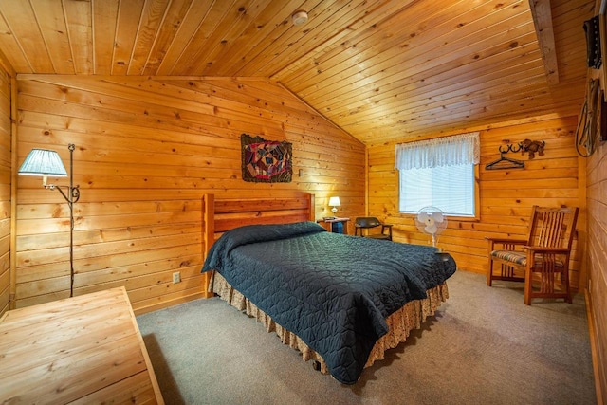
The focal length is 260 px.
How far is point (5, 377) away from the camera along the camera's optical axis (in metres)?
1.11

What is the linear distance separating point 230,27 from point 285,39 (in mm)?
662

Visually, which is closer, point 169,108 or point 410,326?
point 410,326

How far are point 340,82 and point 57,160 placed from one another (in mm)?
3050

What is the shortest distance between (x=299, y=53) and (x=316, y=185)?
6.47 feet

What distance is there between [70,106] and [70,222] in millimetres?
1009

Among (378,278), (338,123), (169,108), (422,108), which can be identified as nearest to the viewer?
(378,278)

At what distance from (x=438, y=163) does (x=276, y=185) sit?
2.69 m

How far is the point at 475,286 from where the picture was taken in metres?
3.27

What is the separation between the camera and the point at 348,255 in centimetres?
234

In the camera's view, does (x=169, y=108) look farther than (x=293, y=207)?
No

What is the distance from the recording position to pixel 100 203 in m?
2.39

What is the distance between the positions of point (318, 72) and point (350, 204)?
2.41 metres

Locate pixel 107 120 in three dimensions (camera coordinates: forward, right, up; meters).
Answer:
(2.42, -1.84, 0.76)

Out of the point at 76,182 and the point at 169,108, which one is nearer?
the point at 76,182

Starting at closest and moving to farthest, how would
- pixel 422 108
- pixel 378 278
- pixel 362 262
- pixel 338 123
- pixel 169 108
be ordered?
pixel 378 278, pixel 362 262, pixel 169 108, pixel 422 108, pixel 338 123

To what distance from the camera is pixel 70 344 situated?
1364 millimetres

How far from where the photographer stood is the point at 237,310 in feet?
8.70

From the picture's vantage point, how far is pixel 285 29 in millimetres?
2330

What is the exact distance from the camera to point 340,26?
241 cm

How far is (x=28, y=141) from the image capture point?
2.08 meters

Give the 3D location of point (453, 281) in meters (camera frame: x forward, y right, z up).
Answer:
(3.49, 2.03, -1.06)

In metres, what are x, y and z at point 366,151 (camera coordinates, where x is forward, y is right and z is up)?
(5.21, 1.27, 1.03)
